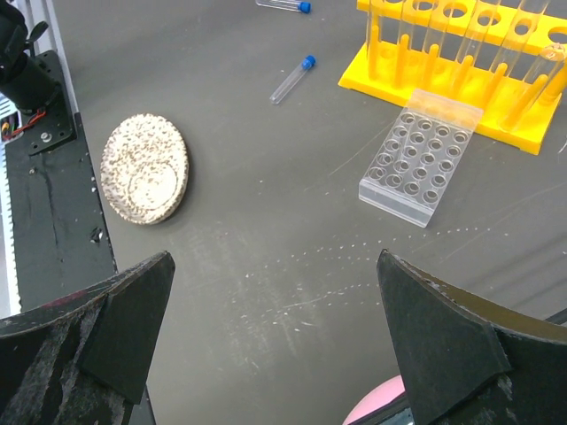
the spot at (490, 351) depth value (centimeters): 7.1
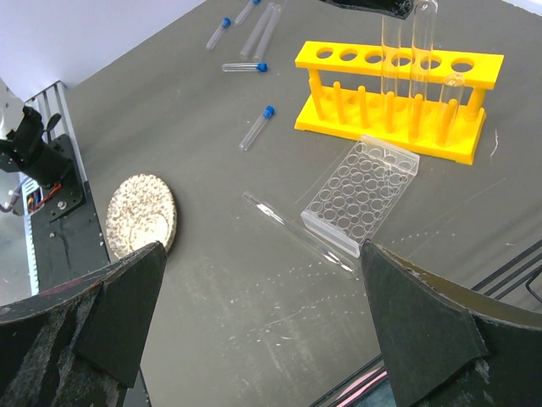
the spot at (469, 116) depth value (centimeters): 39.5
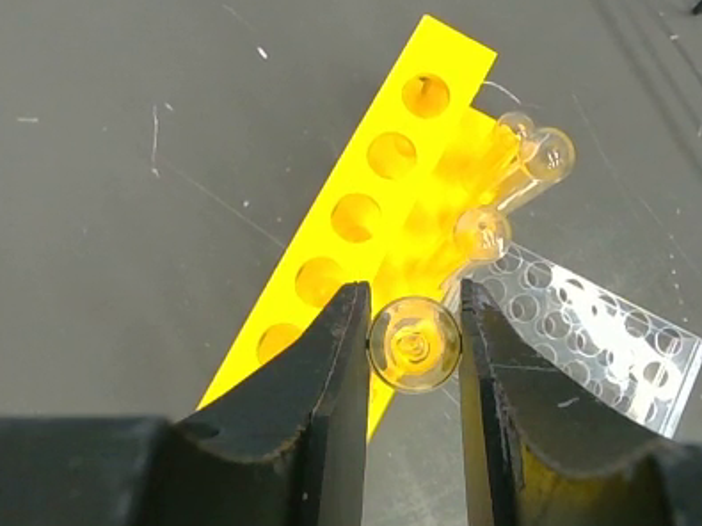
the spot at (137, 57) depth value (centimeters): 40.5
